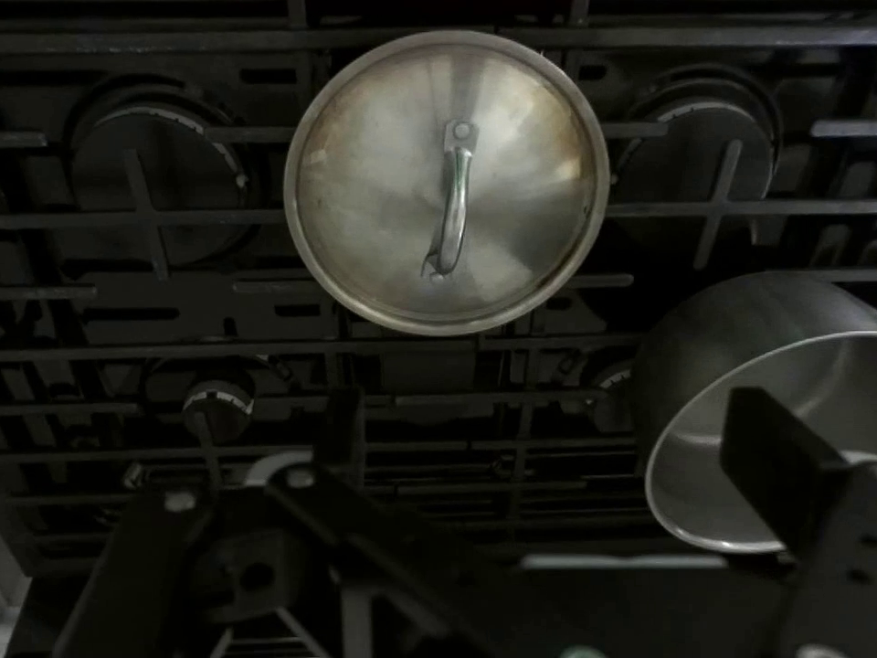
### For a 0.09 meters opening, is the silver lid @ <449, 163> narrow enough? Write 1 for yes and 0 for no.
0

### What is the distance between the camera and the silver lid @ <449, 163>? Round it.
38 centimeters

